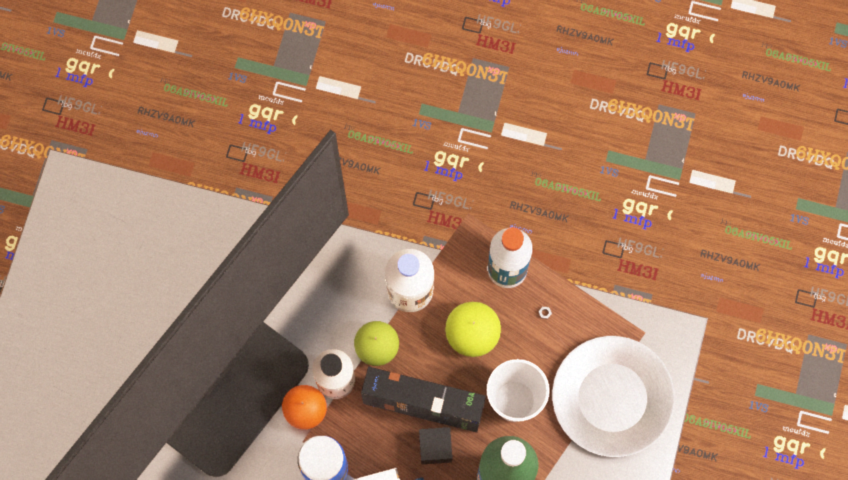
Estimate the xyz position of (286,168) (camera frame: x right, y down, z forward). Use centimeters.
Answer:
(-25.9, -13.4, 323.4)

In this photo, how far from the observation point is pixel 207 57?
3291mm

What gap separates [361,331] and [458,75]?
3.191ft

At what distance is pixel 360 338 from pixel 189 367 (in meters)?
0.308

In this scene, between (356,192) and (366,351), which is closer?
(366,351)

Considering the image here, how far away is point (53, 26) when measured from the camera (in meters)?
3.309

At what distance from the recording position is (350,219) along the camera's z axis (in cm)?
320.7

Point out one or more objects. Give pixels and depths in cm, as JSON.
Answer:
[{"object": "bottle", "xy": [509, 257], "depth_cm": 236.4}]

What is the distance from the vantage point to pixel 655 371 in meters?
2.450

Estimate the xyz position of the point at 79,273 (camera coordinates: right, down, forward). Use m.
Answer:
(-0.502, 0.049, 2.503)

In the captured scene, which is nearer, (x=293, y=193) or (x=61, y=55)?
(x=293, y=193)

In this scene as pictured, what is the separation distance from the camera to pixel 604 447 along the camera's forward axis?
2.421m

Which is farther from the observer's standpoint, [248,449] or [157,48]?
[157,48]

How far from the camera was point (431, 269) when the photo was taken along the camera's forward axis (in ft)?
7.848

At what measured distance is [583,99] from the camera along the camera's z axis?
3.268 metres

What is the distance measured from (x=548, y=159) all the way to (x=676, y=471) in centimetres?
62.6

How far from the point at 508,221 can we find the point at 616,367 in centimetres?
78.5

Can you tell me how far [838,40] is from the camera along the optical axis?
10.819 ft
